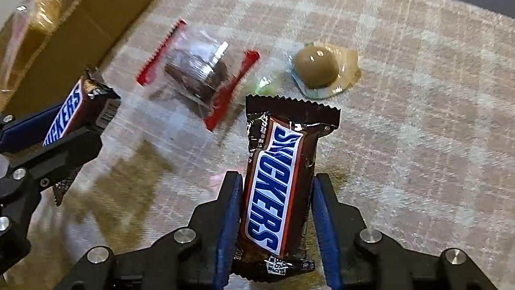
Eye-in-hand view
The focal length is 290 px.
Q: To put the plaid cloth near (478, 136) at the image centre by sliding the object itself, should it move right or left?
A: Left.
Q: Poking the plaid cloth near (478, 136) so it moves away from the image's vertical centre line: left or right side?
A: Left.
